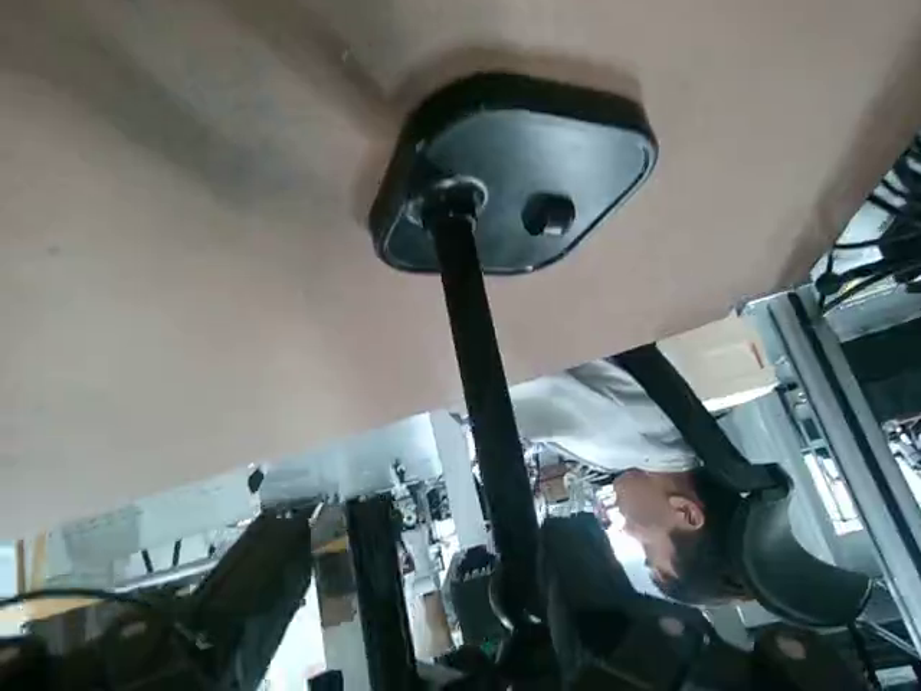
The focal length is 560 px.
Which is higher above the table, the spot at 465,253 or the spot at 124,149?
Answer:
spot at 465,253
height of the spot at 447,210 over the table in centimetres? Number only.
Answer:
2
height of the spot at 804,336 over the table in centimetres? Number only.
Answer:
5
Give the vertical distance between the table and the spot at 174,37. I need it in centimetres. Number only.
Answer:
0
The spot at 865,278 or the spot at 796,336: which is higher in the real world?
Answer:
spot at 796,336
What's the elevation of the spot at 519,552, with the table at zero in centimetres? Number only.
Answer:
17
